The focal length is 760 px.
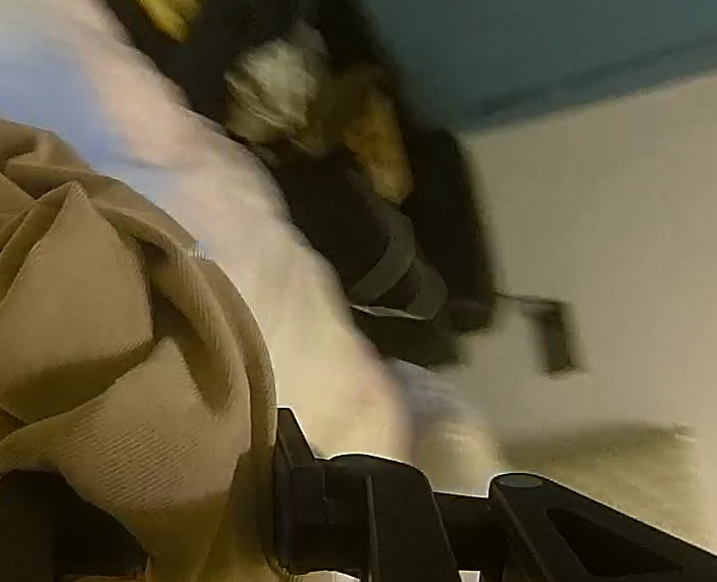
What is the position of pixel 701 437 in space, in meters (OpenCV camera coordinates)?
(0.717, 0.306, 1.442)

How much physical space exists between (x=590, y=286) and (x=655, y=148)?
1.426 ft

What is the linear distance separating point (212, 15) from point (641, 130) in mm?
1243

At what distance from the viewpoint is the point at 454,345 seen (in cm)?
165.9

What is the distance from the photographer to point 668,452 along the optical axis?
54.14 inches

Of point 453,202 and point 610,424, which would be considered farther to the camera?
point 453,202

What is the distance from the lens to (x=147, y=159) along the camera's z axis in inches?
20.46

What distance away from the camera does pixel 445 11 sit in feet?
5.764

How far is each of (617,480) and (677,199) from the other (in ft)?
2.431

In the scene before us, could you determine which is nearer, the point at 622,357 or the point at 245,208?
the point at 245,208

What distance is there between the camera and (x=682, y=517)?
1291 millimetres

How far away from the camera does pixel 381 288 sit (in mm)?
1363

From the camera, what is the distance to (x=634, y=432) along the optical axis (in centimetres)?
147.3

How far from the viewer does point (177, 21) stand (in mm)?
1096

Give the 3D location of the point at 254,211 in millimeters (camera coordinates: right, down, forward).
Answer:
(-93, -71, 678)

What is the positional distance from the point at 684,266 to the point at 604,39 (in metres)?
0.615

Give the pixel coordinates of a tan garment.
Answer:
(94,313)

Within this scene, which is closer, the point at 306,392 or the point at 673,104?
the point at 306,392
